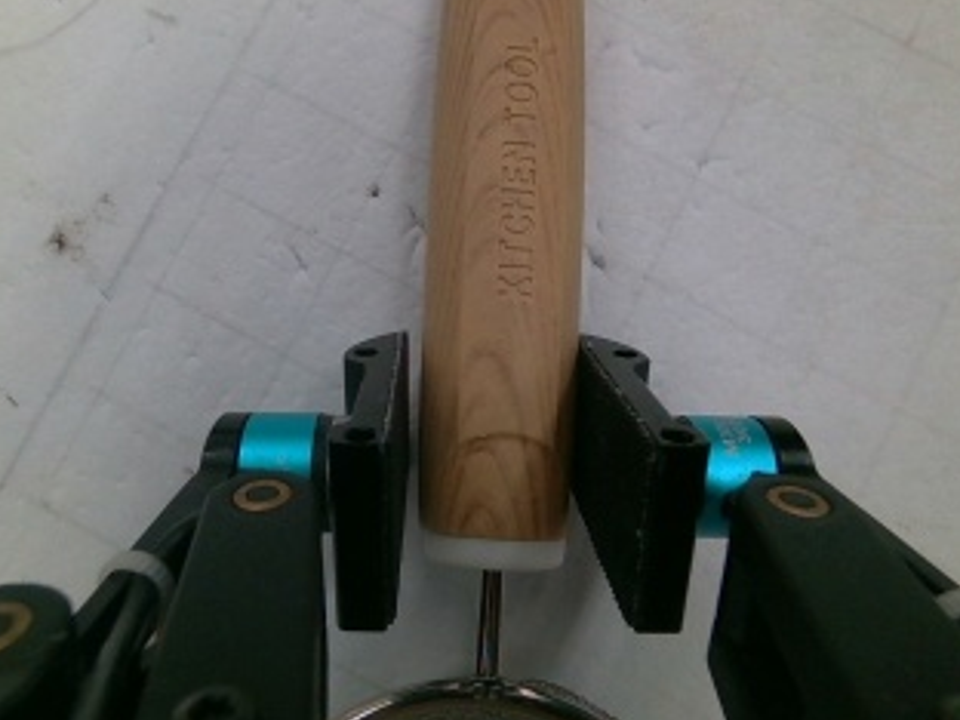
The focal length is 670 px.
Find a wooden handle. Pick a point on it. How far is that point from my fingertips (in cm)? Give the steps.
Where the fingertips would meet: at (482, 401), depth: about 11.4 cm
Wooden handle: at (509, 112), depth: about 8.6 cm
Forward = object depth - fingertip depth = 8.6 - 11.4 = -2.8 cm
Right of the fingertips: about 0.1 cm
Down from the fingertips: about -3.9 cm
Distance = sqrt(forward^2 + right^2 + down^2) = sqrt((-2.8)^2 + 0.1^2 + (-3.9)^2) = 4.8 cm
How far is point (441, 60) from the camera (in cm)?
9.7
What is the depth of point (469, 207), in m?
0.085
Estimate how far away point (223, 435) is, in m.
0.075
